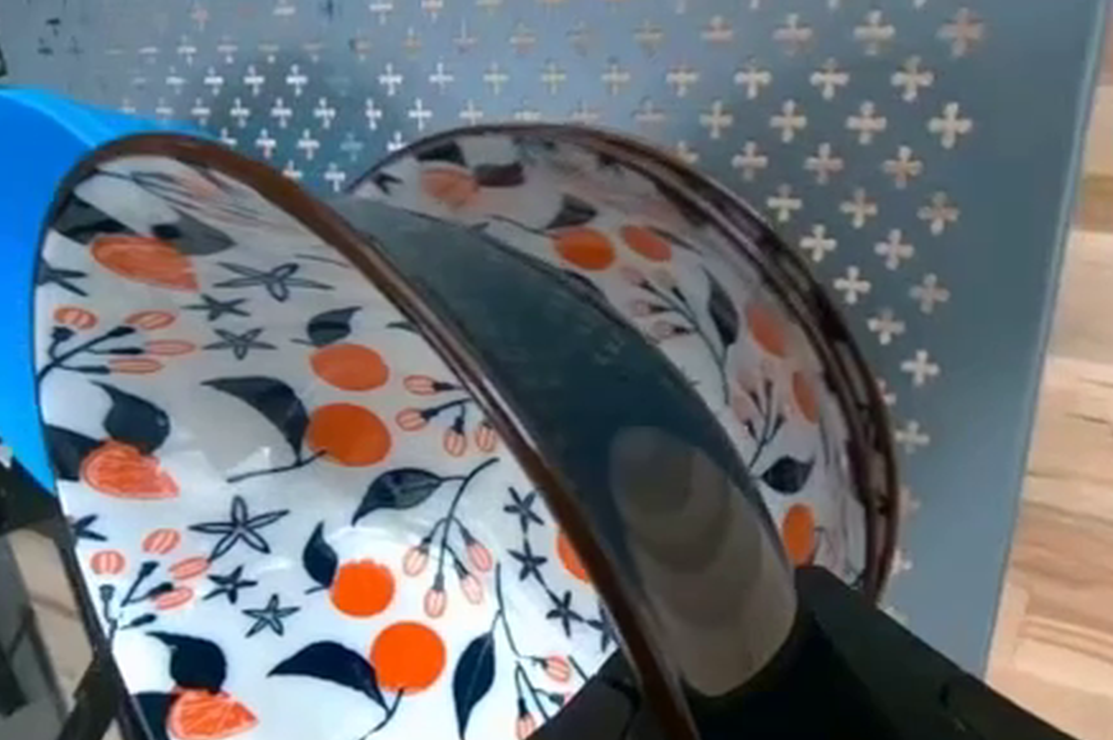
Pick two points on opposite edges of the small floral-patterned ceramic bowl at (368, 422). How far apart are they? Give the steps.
Physical size ≈ 14.2 cm
Edges: (52, 461), (851, 438)
Size in pixels = √((851 − 52)² + (461 − 438)²) = 799 px
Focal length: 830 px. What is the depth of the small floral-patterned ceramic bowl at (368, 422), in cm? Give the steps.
Distance from the camera = focal length × physical size / size in pixels = 830 × 14.2 / 799 = 14.8 cm
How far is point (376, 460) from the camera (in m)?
0.157
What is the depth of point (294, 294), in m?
0.135
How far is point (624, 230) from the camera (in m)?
0.140
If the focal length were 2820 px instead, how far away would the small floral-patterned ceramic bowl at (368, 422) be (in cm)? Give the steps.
Distance from the camera = focal length × physical size / size in pixels = 2820 × 14.2 / 799 = 50.1 cm
